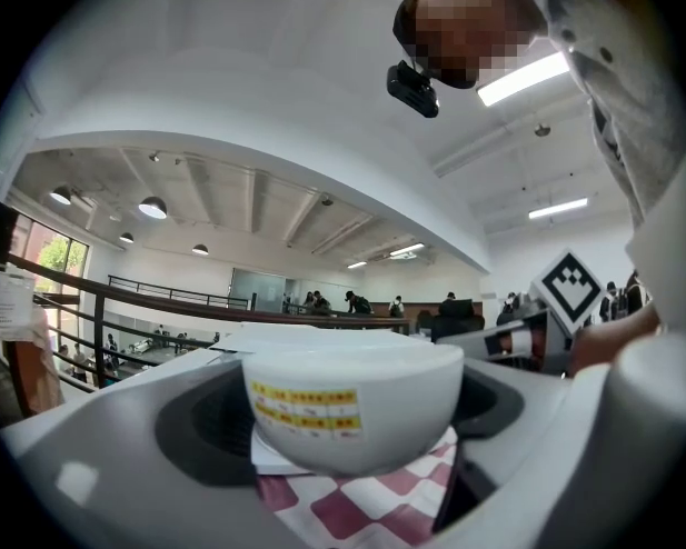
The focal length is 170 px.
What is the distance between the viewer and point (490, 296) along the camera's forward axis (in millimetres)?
3524

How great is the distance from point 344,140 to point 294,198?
2.735 m

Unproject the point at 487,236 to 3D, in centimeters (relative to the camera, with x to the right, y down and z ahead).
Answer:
(389.5, -105.6, 364.6)

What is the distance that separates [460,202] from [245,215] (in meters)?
5.597

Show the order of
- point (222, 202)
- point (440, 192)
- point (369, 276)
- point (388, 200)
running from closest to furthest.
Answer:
point (388, 200) → point (440, 192) → point (222, 202) → point (369, 276)

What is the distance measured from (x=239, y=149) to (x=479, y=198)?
13.867ft

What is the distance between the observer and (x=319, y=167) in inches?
51.56

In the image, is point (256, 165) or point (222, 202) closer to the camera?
point (256, 165)

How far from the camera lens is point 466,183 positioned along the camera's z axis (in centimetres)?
261.1

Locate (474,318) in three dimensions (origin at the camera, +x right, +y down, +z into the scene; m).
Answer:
(1.106, 0.368, 1.176)

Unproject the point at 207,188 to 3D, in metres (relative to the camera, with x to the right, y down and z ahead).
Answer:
(-3.389, -2.168, 3.282)

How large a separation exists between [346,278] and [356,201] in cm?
446.2

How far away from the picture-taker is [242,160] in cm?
111.8

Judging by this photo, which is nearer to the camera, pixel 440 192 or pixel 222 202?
pixel 440 192

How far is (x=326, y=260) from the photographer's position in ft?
20.006

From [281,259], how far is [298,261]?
605 mm

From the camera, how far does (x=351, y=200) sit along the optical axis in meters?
1.634

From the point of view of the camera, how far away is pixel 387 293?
5.747 meters

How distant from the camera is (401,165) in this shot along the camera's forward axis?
1.965 metres

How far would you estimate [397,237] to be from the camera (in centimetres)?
489.5

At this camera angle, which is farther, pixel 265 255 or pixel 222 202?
pixel 265 255

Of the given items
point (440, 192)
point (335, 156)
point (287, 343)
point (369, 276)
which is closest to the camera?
point (287, 343)

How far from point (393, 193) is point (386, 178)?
0.203 metres
